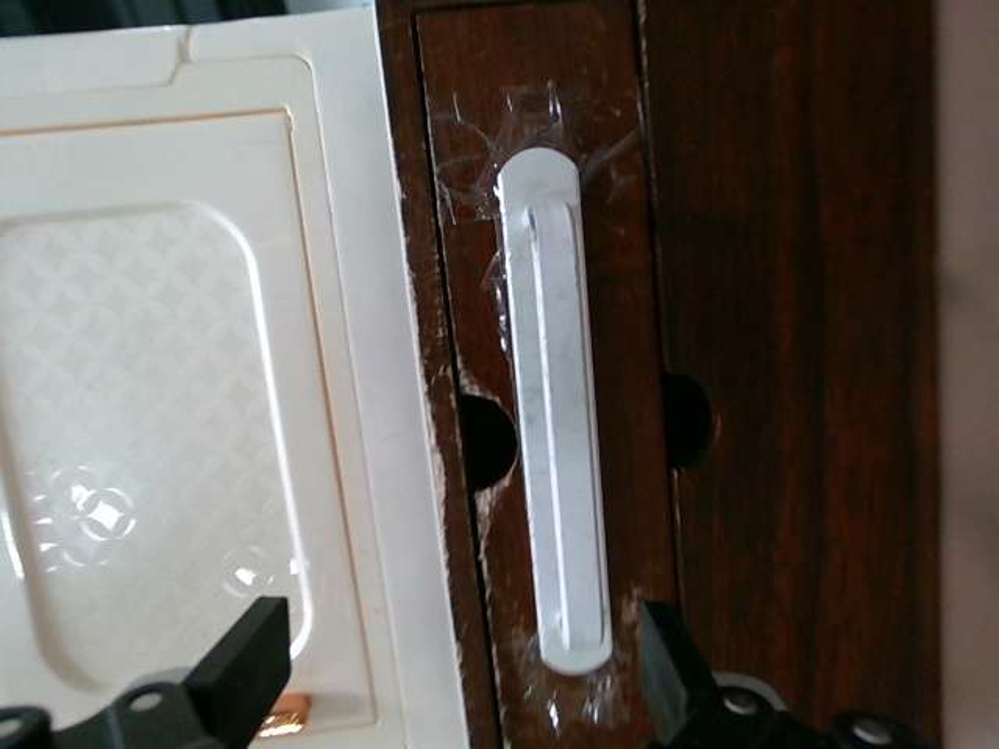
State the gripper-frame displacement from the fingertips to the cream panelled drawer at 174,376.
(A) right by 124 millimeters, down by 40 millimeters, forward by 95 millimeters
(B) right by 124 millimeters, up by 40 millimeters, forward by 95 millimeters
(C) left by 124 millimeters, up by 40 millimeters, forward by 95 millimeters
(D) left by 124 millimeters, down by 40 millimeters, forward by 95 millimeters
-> C
